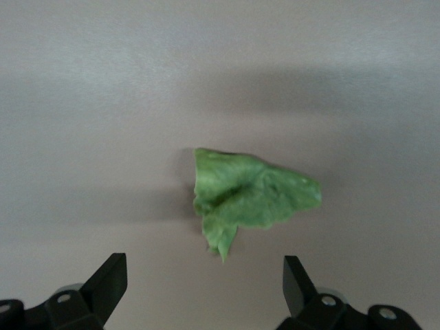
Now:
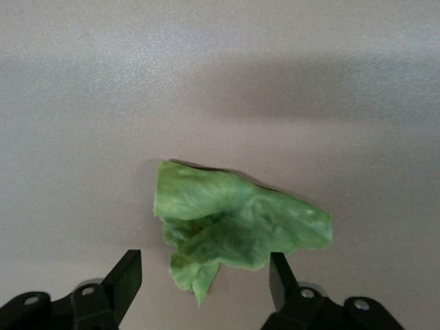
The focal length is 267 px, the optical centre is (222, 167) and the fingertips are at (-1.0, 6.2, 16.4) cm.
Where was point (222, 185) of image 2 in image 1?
[241, 163]
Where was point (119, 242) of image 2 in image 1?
[155, 218]
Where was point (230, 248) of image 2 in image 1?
[246, 213]
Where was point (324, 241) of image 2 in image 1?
[315, 201]
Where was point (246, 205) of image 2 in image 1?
[259, 177]
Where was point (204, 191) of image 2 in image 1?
[229, 168]
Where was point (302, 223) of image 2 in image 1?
[299, 189]
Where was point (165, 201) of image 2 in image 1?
[203, 176]
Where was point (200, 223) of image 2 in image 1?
[223, 195]
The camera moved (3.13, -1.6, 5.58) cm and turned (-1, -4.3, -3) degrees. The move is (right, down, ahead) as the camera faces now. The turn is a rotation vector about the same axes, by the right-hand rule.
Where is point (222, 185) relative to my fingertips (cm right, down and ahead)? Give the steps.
Same point in image 1: (241, 163)
Lens distortion: small
Corrected for the turn = (241, 163) rotated by (1, 4.3, 3) degrees = (262, 160)
Parallax in x = 262 - 222 = 40 px
Pixels from centre = 262 - 222 = 40 px
Depth = (focal length × move right - pixels from centre × move ahead) / parallax = (267 × 3.13 - 40 × 5.58) / 40 = (835.71 - 223.2) / 40 = 612.51 / 40 = 15.3 cm
Right of the camera = (x - centre x) × depth / focal length = (222 - 222) × 15.3 / 267 = 0.0 cm
Down from the camera = (y - centre y) × depth / focal length = (185 - 167) × 15.3 / 267 = 1.0 cm
Offset = (right, down, depth) - fingertips = (0.0, 1.0, 15.3) - (-1.0, 6.2, 16.4) = (1.0, -5.2, -1.1) cm
Between the fingers? no
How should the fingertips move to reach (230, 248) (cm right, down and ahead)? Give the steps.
Same point in image 1: (246, 213)
Lens distortion: small
Corrected for the turn = (246, 213) rotated by (1, 4.3, 3) degrees = (264, 210)
Parallax in y = 210 - 248 = -38 px
Pixels from centre = 210 - 167 = 43 px
Depth = (focal length × move down - pixels from centre × move ahead) / parallax = (267 × (-1.6) - 43 × 5.58) / (-38) = (-427.2 - 239.94) / (-38) = -667.14 / (-38) = 17.6 cm
Right of the camera = (x - centre x) × depth / focal length = (230 - 222) × 17.6 / 267 = 0.5 cm
Down from the camera = (y - centre y) × depth / focal length = (248 - 167) × 17.6 / 267 = 5.3 cm
Offset = (right, down, depth) - fingertips = (0.5, 5.3, 17.6) - (-1.0, 6.2, 16.4) = (1.5, -0.9, 1.2) cm
Between the fingers? maybe
